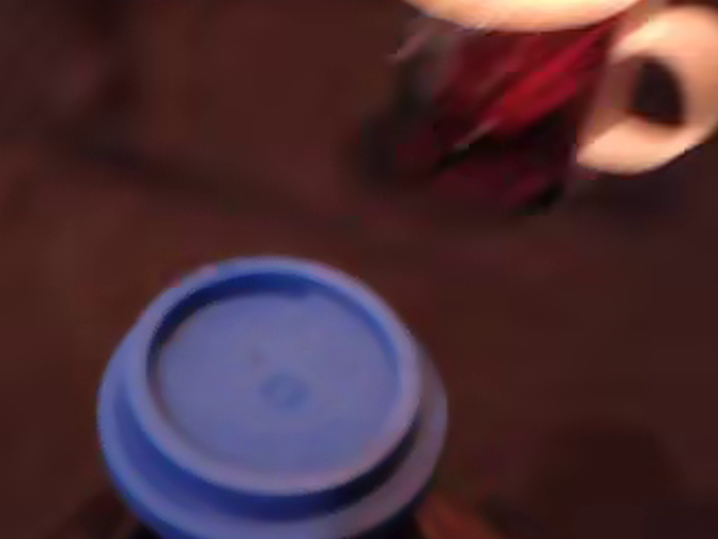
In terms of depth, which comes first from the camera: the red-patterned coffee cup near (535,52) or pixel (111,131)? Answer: The red-patterned coffee cup near (535,52)
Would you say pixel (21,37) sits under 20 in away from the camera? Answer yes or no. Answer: Yes
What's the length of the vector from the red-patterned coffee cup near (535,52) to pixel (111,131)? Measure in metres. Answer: 0.158 m
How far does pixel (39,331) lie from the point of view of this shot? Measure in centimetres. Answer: 30.4 cm
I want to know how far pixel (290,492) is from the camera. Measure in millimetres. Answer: 85 mm
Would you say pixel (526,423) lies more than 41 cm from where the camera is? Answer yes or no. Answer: No
